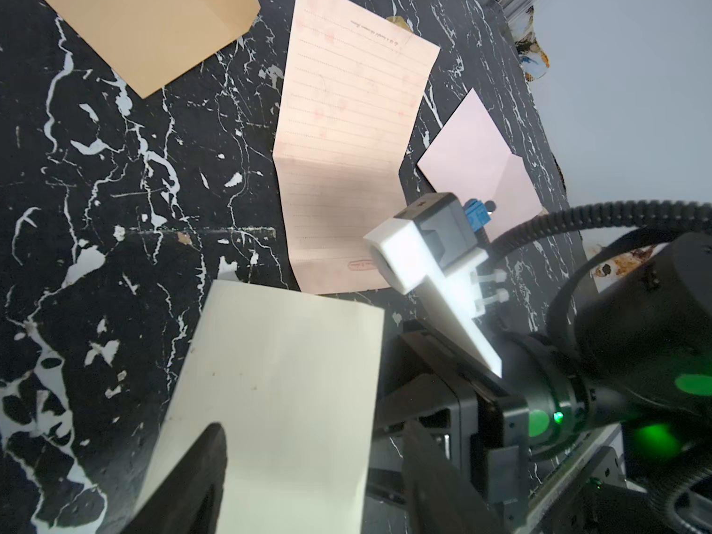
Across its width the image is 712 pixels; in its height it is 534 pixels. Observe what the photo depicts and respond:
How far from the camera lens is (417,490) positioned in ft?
0.283

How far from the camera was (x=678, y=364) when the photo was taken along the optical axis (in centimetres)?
13.2

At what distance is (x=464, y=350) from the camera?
0.585ft

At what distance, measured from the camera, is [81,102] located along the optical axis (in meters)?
0.155

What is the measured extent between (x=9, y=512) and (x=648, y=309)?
0.263 meters

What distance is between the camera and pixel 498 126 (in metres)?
0.498

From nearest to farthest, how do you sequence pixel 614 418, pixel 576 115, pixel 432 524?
pixel 432 524, pixel 614 418, pixel 576 115

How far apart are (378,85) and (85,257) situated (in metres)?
0.230

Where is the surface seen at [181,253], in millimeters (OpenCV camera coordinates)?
(-103, -7, 173)

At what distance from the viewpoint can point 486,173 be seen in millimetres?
436

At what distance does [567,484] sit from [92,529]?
0.430 metres

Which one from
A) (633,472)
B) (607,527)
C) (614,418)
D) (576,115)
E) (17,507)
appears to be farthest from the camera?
(576,115)

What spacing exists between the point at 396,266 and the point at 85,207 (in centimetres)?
16.1

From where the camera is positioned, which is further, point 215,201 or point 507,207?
point 507,207

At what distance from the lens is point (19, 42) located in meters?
0.142

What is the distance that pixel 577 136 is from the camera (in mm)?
633

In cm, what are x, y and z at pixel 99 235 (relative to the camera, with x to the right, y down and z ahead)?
(-13.4, -1.6, 14.8)

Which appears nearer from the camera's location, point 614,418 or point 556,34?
point 614,418

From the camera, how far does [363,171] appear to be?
28.4 centimetres

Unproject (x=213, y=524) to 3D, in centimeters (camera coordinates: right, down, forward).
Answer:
(-3.8, 6.3, 8.0)

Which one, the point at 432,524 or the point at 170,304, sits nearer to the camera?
the point at 432,524

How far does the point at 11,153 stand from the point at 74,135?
1.13 inches

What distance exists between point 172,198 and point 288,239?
78 mm
